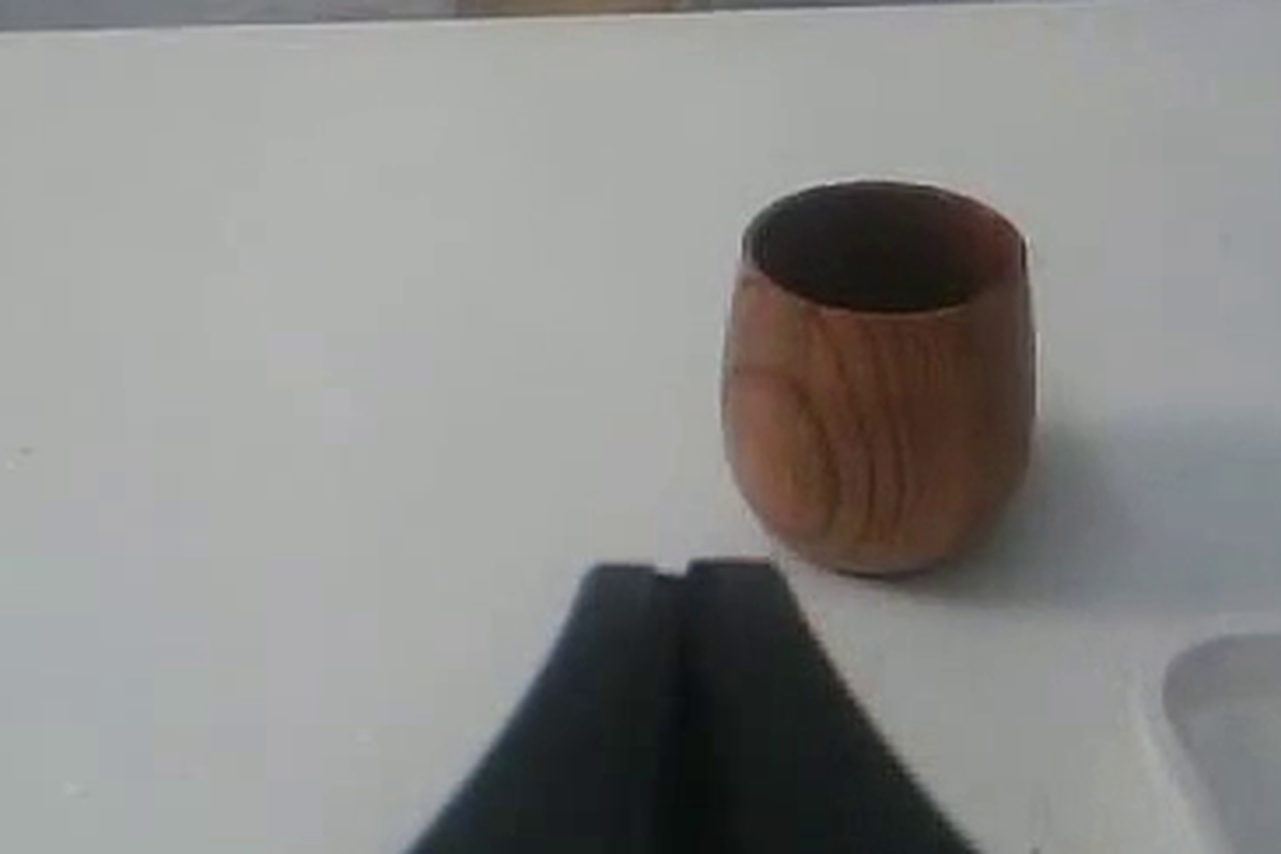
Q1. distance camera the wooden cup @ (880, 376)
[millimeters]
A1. approximately 370 millimeters

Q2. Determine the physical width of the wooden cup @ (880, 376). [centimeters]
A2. approximately 7.0 centimeters

